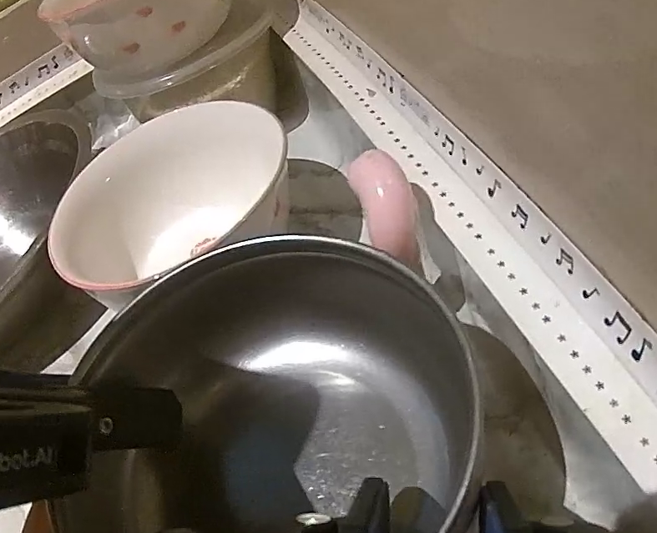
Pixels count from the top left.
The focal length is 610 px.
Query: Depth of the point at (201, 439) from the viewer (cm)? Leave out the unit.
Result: 18.1
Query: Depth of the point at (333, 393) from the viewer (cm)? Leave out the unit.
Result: 18.0
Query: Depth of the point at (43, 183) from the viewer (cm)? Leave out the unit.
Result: 35.2
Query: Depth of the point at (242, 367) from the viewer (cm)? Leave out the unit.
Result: 18.6
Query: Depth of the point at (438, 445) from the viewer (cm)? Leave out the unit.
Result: 15.5
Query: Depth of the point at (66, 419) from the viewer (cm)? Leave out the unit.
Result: 12.8
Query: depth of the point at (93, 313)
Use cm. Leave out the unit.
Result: 30.3
